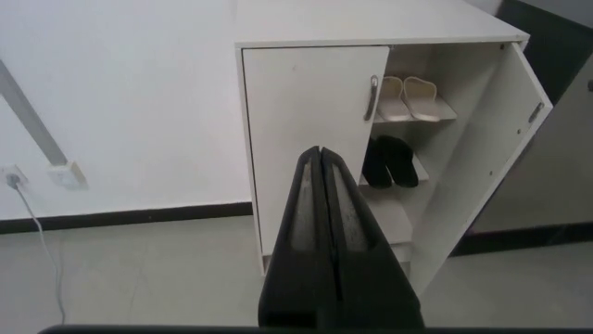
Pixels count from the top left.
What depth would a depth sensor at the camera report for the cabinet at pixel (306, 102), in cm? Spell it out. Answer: Fifty-six centimetres.
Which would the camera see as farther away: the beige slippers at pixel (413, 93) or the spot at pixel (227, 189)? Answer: The spot at pixel (227, 189).
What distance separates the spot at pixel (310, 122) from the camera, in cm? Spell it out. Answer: Sixty centimetres.
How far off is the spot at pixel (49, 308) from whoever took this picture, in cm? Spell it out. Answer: Ninety-six centimetres.
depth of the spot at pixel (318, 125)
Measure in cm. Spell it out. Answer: Sixty centimetres.
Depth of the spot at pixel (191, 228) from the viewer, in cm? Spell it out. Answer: One hundred fifteen centimetres.
